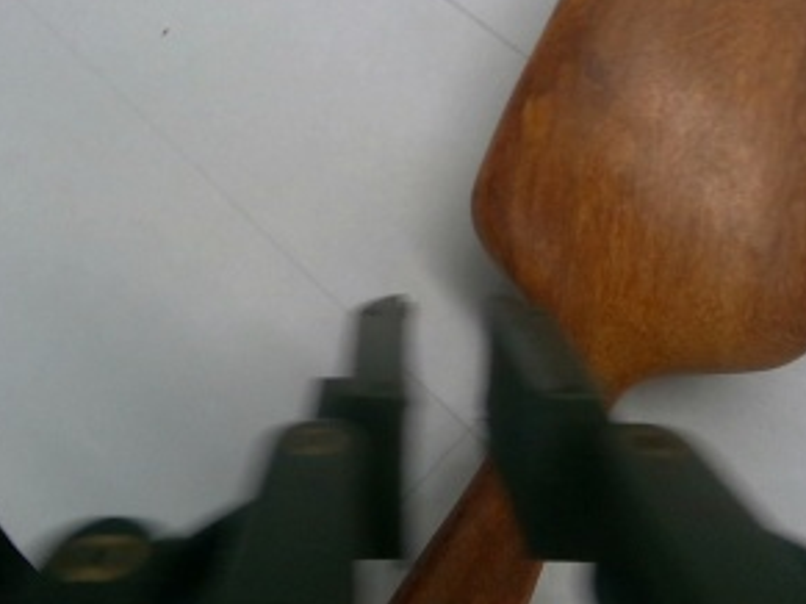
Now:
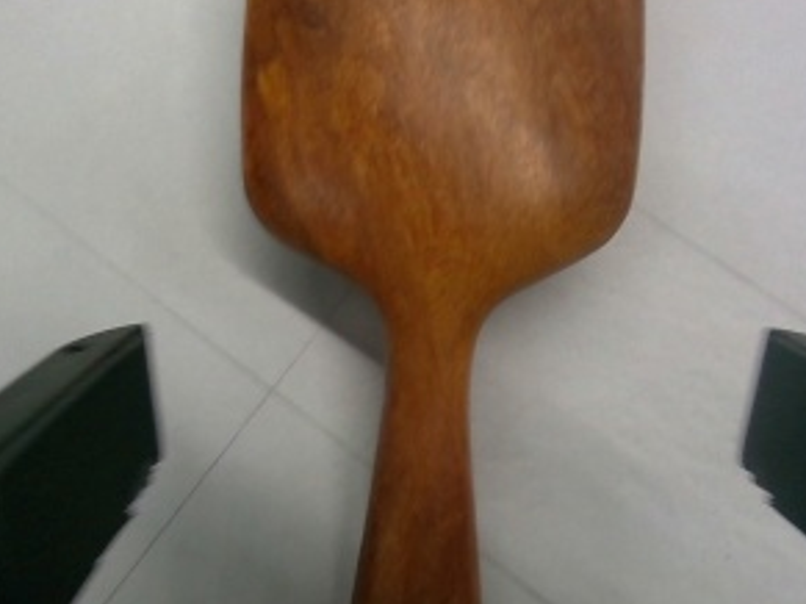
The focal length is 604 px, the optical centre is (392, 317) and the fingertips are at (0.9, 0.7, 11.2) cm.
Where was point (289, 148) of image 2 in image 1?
[528, 173]
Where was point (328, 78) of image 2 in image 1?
[587, 129]
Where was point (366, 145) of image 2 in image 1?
[597, 197]
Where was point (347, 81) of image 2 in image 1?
[603, 137]
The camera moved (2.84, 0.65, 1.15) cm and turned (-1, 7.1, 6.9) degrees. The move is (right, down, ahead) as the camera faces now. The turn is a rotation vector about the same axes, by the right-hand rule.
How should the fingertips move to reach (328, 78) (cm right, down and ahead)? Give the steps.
Match in image 1: (587, 129)
Lens distortion: small
With the camera's turn undone = (587, 129) rotated by (1, -7.1, -6.9) degrees = (484, 106)
Parallax in x = 484 − 328 = 156 px
Pixels from centre = 484 − 392 = 92 px
Depth = (focal length × move right − pixels from centre × move ahead) ÷ parallax = (604 × 2.84 − 92 × 1.15) ÷ 156 = (1715.36 − 105.8) ÷ 156 = 1609.56 ÷ 156 = 10.3 cm
Right of the camera = (x − centre x) × depth ÷ focal length = (328 − 392) × 10.3 ÷ 604 = -1.1 cm
Down from the camera = (y − centre y) × depth ÷ focal length = (78 − 317) × 10.3 ÷ 604 = -4.1 cm
From the fingertips = (right, down, depth) − fingertips = (-1.1, -4.1, 10.3) − (0.9, 0.7, 11.2) = (-2.0, -4.8, -0.9) cm
Between the fingers? no
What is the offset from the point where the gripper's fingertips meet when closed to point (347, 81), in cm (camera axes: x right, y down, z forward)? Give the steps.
Match in image 1: (603, 137)
Lens distortion: small
With the camera's turn undone = (603, 137) rotated by (1, -7.1, -6.9) degrees = (500, 112)
Parallax in x = 500 − 347 = 153 px
Pixels from centre = 500 − 392 = 108 px
Depth = (focal length × move right − pixels from centre × move ahead) ÷ parallax = (604 × 2.84 − 108 × 1.15) ÷ 153 = (1715.36 − 124.2) ÷ 153 = 1591.16 ÷ 153 = 10.4 cm
Right of the camera = (x − centre x) × depth ÷ focal length = (347 − 392) × 10.4 ÷ 604 = -0.8 cm
Down from the camera = (y − centre y) × depth ÷ focal length = (81 − 317) × 10.4 ÷ 604 = -4.1 cm
From the fingertips = (right, down, depth) − fingertips = (-0.8, -4.1, 10.4) − (0.9, 0.7, 11.2) = (-1.7, -4.8, -0.8) cm
Between the fingers? no
